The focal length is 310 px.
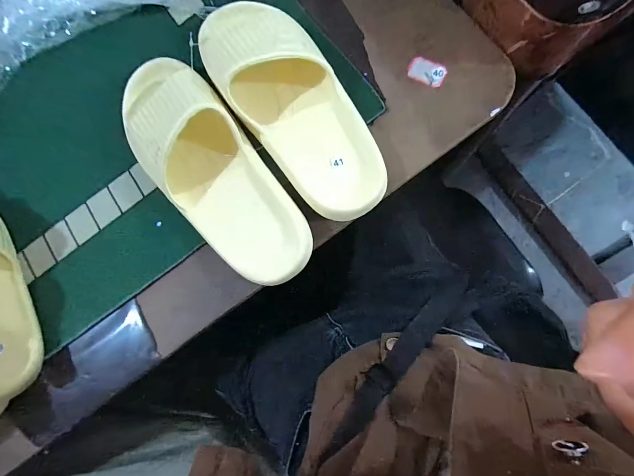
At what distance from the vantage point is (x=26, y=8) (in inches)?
14.57

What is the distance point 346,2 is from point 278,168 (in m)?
0.206

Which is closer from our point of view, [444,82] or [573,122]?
[444,82]

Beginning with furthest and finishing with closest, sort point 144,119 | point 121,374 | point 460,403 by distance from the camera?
point 121,374, point 144,119, point 460,403

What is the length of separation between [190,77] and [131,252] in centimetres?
19.5

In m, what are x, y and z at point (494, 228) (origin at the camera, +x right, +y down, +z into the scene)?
(0.312, -0.016, 0.552)

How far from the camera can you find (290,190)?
311 mm

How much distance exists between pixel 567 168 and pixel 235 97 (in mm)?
1048

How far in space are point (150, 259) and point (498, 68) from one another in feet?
1.368

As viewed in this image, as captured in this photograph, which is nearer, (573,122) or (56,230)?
(56,230)

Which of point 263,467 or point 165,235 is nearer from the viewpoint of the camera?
point 165,235

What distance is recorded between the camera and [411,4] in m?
0.332

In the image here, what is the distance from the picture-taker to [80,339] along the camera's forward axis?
0.338 meters

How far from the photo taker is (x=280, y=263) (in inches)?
11.62

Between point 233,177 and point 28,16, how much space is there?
33.9 cm

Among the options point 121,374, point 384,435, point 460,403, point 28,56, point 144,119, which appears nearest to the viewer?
point 460,403

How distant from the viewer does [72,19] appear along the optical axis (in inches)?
14.36

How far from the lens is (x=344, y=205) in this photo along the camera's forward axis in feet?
0.959

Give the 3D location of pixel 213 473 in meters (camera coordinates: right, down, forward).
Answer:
(-0.069, 0.158, 0.210)

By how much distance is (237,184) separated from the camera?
0.304 metres

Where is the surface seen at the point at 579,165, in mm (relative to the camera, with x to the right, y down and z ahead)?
(781, -214, 931)

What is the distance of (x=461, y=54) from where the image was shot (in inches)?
12.55

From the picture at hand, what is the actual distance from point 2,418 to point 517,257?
2.363ft
